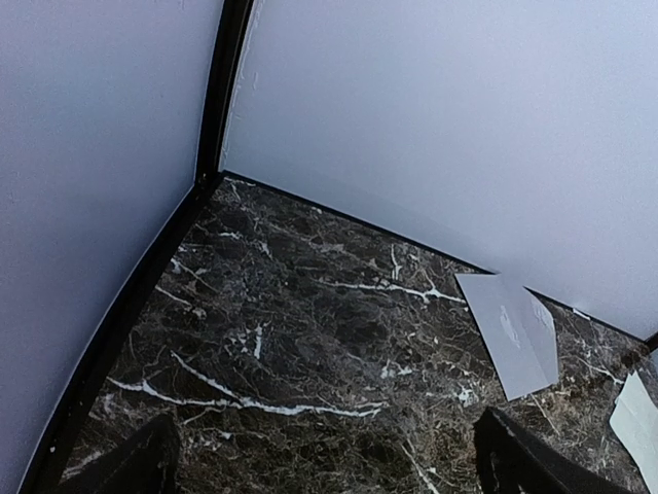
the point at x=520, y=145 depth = 44.1 centimetres.
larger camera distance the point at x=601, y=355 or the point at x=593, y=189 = The point at x=601, y=355.
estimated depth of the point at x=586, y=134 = 39.9 centimetres.
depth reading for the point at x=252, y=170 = 55.3 centimetres.
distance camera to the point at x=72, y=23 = 15.1 centimetres.
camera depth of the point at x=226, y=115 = 49.1 centimetres.
